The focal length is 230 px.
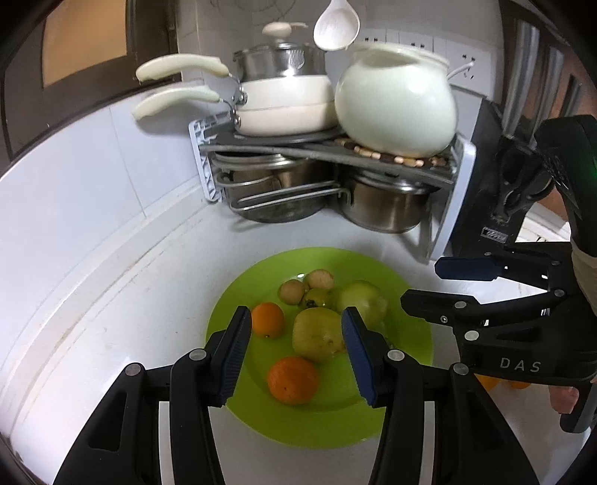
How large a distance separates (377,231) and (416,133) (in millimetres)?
172

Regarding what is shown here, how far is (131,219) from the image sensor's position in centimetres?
29.7

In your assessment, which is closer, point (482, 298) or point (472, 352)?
point (472, 352)

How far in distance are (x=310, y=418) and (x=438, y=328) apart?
0.537 ft

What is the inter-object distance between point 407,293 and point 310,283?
117mm

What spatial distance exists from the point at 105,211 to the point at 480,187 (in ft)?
1.657

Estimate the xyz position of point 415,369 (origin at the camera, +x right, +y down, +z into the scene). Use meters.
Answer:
(0.042, 0.041, 0.065)

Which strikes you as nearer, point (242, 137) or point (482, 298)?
point (482, 298)

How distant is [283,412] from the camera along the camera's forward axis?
0.500 ft

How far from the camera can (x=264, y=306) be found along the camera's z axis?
21.0 cm

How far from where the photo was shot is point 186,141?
0.338 m

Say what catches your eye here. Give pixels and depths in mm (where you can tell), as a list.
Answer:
- lime green plate (407, 332): 196 mm
- grey corner rack (443, 208)
- white saucepan (287, 100): 251 mm

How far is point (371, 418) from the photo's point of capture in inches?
5.50

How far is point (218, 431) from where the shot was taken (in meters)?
0.146

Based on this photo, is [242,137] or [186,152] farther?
[186,152]

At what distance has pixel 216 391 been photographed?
6.2 cm

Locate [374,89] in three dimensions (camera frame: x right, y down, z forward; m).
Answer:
(0.077, -0.160, 0.174)

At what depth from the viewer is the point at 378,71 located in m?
0.162
